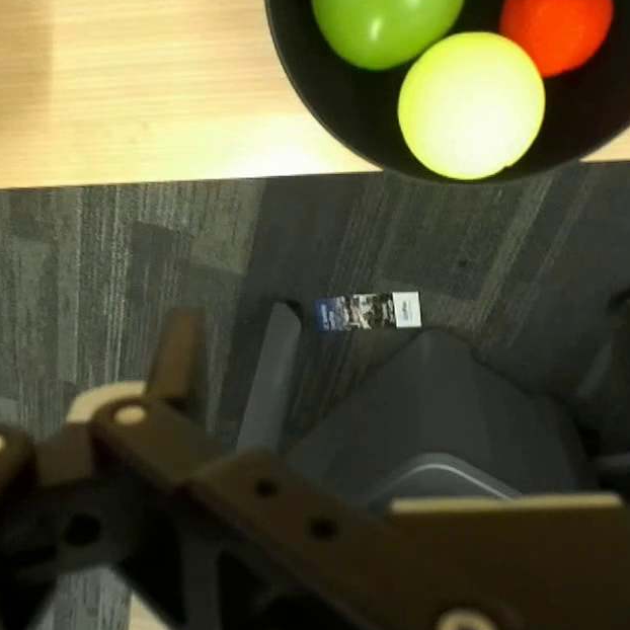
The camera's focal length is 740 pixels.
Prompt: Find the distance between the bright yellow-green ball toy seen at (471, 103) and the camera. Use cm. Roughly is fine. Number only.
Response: 29

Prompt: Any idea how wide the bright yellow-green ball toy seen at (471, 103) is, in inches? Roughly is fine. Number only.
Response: 2

